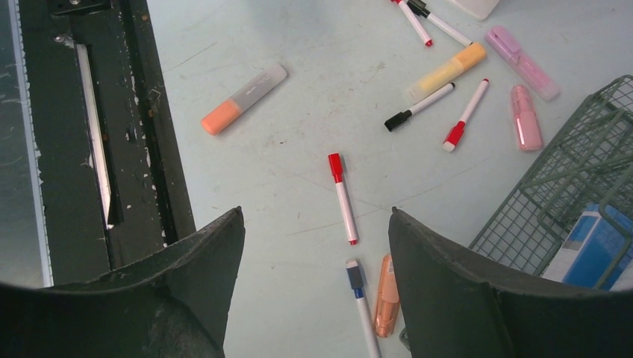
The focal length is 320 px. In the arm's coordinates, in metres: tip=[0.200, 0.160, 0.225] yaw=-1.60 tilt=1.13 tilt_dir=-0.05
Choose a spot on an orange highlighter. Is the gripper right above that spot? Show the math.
Orange highlighter: pixel (264, 82)
Where the gripper would land: (307, 239)
Offset right in the image: about -0.053 m
Offset up in the image: about 0.184 m
Image right, in the arm's axes = (cos(yaw), sin(yaw)) = (cos(-1.60), sin(-1.60)) = (-0.029, -1.000)
Image up, in the arm's axes = (-sin(yaw), cos(yaw)) = (1.000, -0.029)
Move = offset right * image right + offset up * image up = -0.053 * (-0.029, -1.000) + 0.184 * (1.000, -0.029) = (0.186, 0.048) m
New position = tip + move = (0.200, 0.160) + (0.186, 0.048) = (0.386, 0.208) m
Distance to move = sqrt(0.186^2 + 0.048^2) = 0.192 m
Lined up (within 0.02 m)? 0.192 >= 0.02, so no
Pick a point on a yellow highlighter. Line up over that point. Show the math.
Yellow highlighter: pixel (469, 57)
Where the gripper would land: (307, 239)
Offset right in the image: about 0.200 m
Offset up in the image: about 0.223 m
Image right, in the arm's axes = (cos(yaw), sin(yaw)) = (cos(-1.60), sin(-1.60)) = (-0.029, -1.000)
Image up, in the arm's axes = (-sin(yaw), cos(yaw)) = (1.000, -0.029)
Move = offset right * image right + offset up * image up = 0.200 * (-0.029, -1.000) + 0.223 * (1.000, -0.029) = (0.217, -0.206) m
New position = tip + move = (0.200, 0.160) + (0.217, -0.206) = (0.417, -0.046) m
Distance to move = sqrt(0.217^2 + (-0.206)^2) = 0.299 m
Already lined up (within 0.02 m)? 0.299 >= 0.02, so no
